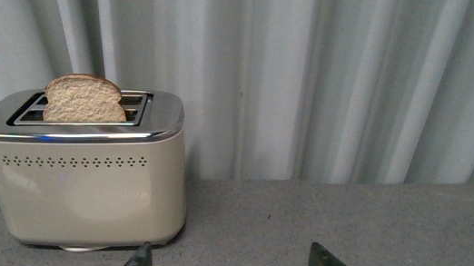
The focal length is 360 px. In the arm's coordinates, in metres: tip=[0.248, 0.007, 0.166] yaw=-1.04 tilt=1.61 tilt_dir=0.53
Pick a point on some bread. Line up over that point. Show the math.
Bread: pixel (79, 97)
Spot straight below the gripper: below the picture
Error right in the picture ≈ -0.152 m
Error up in the picture ≈ 0.359 m
Picture right, in the arm's axes = (cos(yaw), sin(yaw)) = (cos(-1.04), sin(-1.04)) = (0.506, -0.862)
Picture up, in the arm's axes = (-sin(yaw), cos(yaw)) = (0.862, 0.506)
Move = error right × picture right + error up × picture up = -0.152 × (0.506, -0.862) + 0.359 × (0.862, 0.506) = (0.233, 0.313) m
Target = tip + move = (0.248, 0.007) + (0.233, 0.313) = (0.481, 0.320) m
Length of the move = √(0.233² + 0.313²) = 0.390 m
Lined up before moving (within 0.02 m)? 0.390 ≥ 0.02, so no
